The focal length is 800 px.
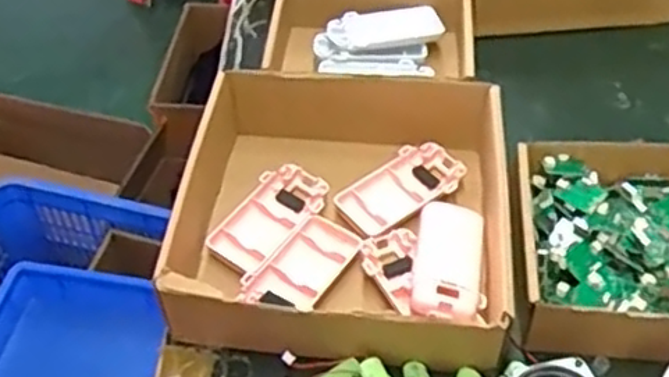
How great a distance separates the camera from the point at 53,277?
0.98 m

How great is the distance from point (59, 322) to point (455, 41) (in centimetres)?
62.4

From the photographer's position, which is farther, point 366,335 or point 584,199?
point 584,199

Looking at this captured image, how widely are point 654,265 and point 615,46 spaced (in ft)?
0.81

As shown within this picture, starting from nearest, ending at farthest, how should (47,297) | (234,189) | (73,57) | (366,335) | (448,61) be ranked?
1. (366,335)
2. (234,189)
3. (448,61)
4. (47,297)
5. (73,57)

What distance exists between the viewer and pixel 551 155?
0.56m

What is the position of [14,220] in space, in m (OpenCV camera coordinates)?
(-0.458, 0.046, 1.106)

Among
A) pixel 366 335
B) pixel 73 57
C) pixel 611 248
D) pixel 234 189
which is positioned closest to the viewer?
pixel 366 335

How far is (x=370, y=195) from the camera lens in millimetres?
588

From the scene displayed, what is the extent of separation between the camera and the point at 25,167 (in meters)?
1.24

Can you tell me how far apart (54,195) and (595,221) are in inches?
31.79

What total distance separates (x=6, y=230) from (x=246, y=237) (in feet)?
2.19

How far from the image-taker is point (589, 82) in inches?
26.25

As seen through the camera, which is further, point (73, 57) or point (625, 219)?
point (73, 57)

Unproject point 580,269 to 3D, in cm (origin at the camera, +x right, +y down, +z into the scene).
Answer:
(15.5, 5.0, 52.7)

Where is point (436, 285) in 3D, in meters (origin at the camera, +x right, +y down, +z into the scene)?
(0.063, 0.061, 0.516)

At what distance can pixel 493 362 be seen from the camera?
1.576ft

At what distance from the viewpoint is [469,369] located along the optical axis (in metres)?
0.49

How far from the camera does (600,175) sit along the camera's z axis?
0.57 m

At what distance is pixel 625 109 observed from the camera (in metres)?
0.65

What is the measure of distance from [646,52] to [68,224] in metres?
0.80

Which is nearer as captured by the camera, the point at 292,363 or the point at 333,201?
the point at 292,363

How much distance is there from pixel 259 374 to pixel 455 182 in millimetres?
196
